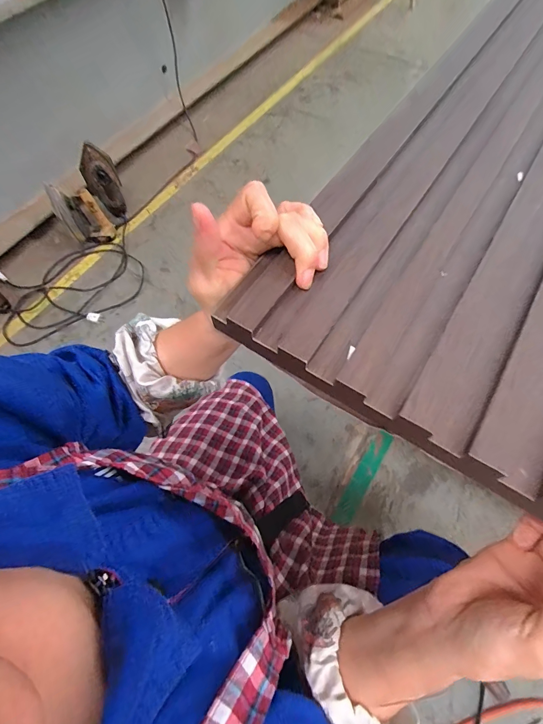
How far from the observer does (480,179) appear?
0.933 feet

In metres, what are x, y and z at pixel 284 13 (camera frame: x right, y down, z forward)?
(0.069, -1.786, 1.862)

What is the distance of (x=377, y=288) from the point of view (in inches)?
9.62

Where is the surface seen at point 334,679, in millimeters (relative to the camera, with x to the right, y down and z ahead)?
(48, 243, 261)

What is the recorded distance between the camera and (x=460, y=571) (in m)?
0.240

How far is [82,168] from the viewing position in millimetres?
1254

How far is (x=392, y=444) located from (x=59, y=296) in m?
1.159

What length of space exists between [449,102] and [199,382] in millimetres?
349

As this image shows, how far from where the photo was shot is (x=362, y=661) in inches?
10.33

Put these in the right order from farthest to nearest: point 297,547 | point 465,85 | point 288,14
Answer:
point 288,14 → point 297,547 → point 465,85

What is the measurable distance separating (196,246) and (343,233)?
0.112 meters

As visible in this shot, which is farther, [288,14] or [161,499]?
[288,14]

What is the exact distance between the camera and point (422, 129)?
12.61 inches

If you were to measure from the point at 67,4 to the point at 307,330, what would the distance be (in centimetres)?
140.3

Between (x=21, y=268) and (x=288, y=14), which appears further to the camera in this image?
(x=288, y=14)

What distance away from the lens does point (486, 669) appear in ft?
0.660

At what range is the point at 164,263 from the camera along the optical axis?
1292mm

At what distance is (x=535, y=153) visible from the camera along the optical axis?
0.983 feet

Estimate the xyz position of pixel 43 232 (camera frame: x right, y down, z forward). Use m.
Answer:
(-0.807, -0.457, 1.272)

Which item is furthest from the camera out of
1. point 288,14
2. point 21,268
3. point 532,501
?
point 288,14

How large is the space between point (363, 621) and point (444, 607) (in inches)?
3.26

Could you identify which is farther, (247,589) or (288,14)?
(288,14)

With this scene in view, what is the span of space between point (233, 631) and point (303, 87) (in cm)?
218.6
